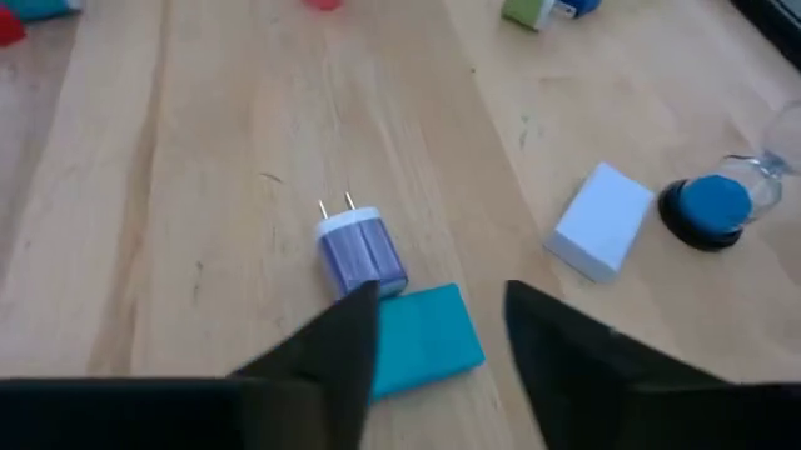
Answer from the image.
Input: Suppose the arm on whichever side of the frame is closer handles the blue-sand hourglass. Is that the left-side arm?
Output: no
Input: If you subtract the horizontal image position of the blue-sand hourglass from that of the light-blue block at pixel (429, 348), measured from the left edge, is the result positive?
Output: no
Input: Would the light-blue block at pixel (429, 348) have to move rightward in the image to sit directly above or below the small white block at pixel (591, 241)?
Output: yes
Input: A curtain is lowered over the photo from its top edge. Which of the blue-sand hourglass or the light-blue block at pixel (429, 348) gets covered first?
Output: the blue-sand hourglass
